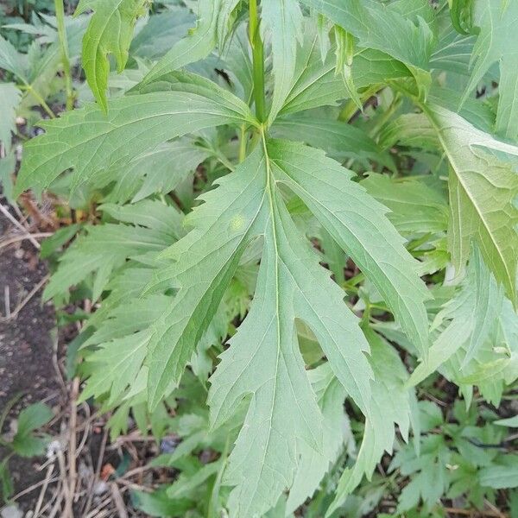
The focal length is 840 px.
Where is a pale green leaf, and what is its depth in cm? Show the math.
Pixel: (281, 364)
Opposite edges: (258, 514), (268, 147)
Apparent size = sqrt((268 - 258)**2 + (514 - 147)**2) = 367 px
Real size ~ 16.6 cm
Depth = focal length * real size / apparent size = 840 * 16.6 / 367 = 38.0 cm
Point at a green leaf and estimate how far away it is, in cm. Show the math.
Pixel: (204, 271)
Opposite edges: (149, 403), (258, 149)
Apparent size = sqrt((258 - 149)**2 + (403 - 149)**2) = 276 px
Real size ~ 12.3 cm
Depth = focal length * real size / apparent size = 840 * 12.3 / 276 = 37.4 cm
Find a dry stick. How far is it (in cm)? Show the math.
Pixel: (96, 472)
Opposite edges: (85, 515), (107, 429)
Apparent size = sqrt((107 - 85)**2 + (515 - 429)**2) = 89 px
Real size ~ 7.1 cm
Depth = focal length * real size / apparent size = 840 * 7.1 / 89 = 67.0 cm
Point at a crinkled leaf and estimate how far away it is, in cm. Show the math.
Pixel: (125, 129)
Opposite edges: (20, 171), (230, 93)
Apparent size = sqrt((230 - 20)**2 + (171 - 93)**2) = 224 px
Real size ~ 10.4 cm
Depth = focal length * real size / apparent size = 840 * 10.4 / 224 = 39.0 cm
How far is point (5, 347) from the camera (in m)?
0.677
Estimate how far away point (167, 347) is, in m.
0.373
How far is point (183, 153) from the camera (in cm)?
49.2
